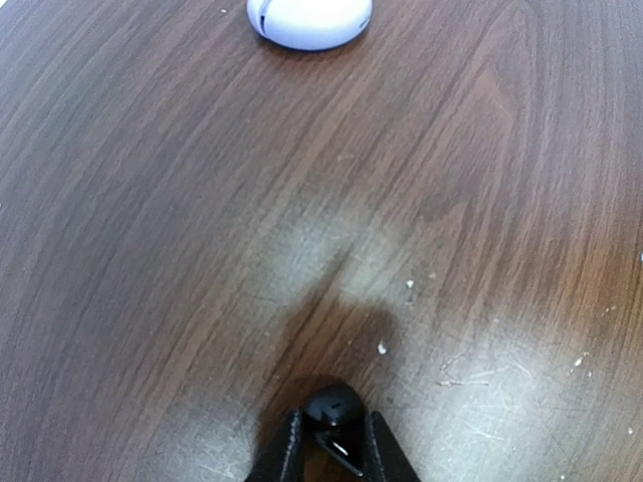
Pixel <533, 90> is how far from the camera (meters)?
Around 0.118 m.
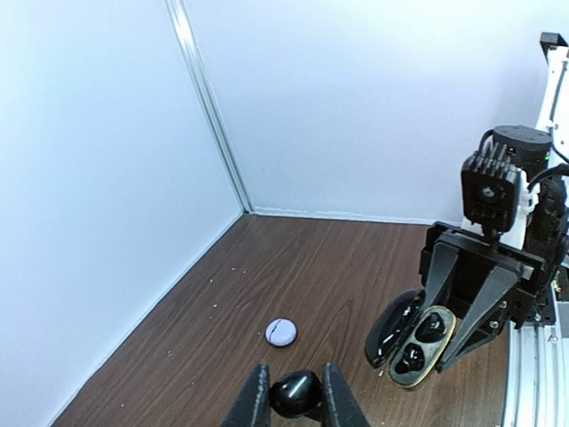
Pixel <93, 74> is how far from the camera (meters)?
Around 0.495 m.
